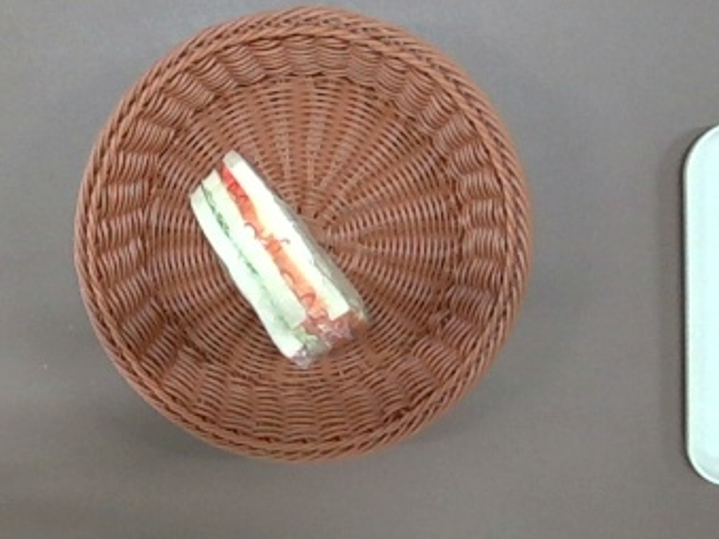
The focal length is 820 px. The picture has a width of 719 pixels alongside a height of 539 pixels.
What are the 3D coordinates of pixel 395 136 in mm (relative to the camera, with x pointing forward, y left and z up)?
(563, -23, 89)

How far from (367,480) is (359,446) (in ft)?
0.236

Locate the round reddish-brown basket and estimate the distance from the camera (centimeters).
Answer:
(444,122), 54.4 centimeters

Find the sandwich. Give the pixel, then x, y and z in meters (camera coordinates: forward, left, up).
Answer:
[278,264], at (0.487, 0.049, 0.003)

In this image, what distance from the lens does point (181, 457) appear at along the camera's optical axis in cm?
60.4

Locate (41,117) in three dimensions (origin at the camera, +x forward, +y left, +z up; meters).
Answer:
(0.555, 0.221, 0.105)

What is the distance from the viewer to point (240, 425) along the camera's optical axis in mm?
560

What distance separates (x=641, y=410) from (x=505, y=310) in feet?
0.518

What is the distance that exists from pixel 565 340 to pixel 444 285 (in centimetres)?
10.4

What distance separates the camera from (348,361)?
0.589m

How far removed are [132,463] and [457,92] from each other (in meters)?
0.353

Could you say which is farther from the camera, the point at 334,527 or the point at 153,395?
the point at 334,527

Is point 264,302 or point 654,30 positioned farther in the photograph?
point 654,30

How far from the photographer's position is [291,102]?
0.554 metres

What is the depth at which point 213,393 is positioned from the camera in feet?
1.861

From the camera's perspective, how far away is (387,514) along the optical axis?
0.624m

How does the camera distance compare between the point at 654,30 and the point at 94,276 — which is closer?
the point at 94,276

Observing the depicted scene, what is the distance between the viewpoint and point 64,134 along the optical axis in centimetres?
55.9

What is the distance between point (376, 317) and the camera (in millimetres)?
585
